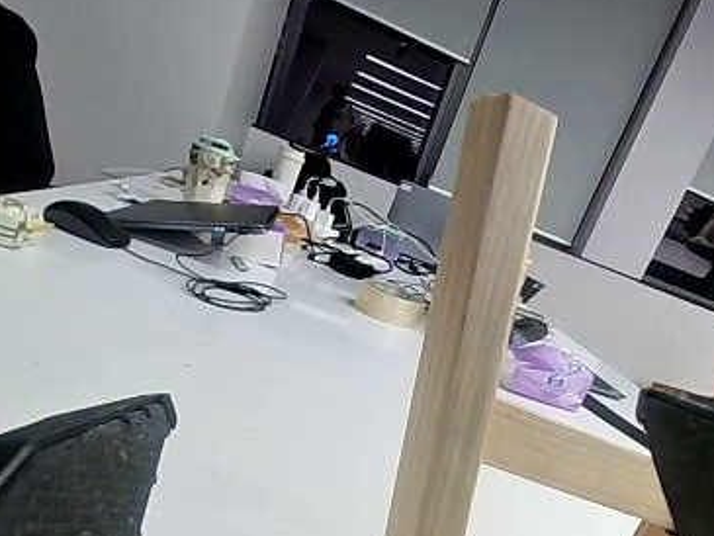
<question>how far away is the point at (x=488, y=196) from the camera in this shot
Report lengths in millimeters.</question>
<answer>Roughly 141 millimeters.</answer>
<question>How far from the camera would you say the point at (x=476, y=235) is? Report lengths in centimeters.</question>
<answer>Roughly 14.3 centimeters.</answer>
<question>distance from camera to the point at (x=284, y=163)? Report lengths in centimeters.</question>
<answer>Roughly 182.8 centimeters.</answer>
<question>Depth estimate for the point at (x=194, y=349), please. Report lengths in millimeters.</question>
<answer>Roughly 538 millimeters.</answer>
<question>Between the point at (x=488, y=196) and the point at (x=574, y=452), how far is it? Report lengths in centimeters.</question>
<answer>Roughly 9.3 centimeters.</answer>
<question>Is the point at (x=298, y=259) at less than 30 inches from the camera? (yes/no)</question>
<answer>No.</answer>
